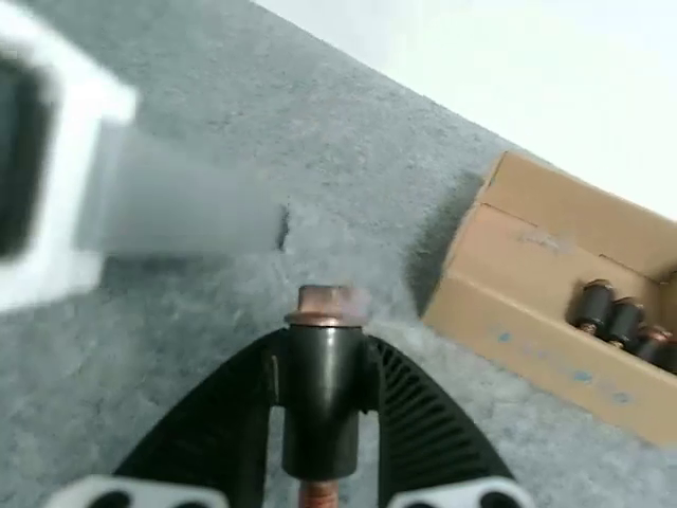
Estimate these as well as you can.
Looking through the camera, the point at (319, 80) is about 50.0 cm away.
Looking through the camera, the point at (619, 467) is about 25.3 cm away.
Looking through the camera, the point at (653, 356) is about 29.6 cm away.
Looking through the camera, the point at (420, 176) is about 41.2 cm away.
